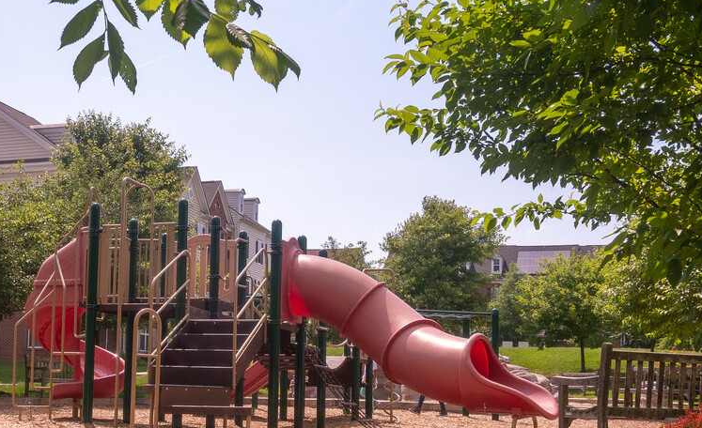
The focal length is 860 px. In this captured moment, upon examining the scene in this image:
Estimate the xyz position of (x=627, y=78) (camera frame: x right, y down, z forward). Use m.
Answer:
(1.84, -0.91, 5.90)

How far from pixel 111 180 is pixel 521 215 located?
61.9 ft

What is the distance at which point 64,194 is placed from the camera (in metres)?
24.0

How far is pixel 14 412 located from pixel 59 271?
2546 mm

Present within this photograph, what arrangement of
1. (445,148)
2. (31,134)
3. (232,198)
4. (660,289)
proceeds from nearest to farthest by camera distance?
(445,148), (660,289), (31,134), (232,198)

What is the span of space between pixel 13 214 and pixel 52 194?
4.80 meters

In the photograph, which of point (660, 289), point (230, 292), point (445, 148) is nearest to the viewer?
point (445, 148)

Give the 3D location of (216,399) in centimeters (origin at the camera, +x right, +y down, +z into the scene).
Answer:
(-165, 227, 1042)

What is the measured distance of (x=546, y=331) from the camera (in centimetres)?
3540

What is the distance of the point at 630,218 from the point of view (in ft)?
26.6

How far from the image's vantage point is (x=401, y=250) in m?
45.5

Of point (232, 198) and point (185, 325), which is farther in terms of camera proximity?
point (232, 198)

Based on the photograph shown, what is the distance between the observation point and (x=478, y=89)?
289 inches

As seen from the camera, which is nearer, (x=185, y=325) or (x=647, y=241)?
(x=647, y=241)

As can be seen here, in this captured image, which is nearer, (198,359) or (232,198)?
(198,359)

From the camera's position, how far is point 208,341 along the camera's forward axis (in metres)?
11.4

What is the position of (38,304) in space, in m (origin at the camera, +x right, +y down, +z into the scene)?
(-4.63, 1.34, 12.42)

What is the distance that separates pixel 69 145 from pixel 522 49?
23.4m

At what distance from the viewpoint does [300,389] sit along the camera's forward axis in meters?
12.0

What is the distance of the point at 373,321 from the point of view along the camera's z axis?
1190cm

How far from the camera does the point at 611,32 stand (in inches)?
168

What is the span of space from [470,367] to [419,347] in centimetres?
82

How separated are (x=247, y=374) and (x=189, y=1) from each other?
40.3ft
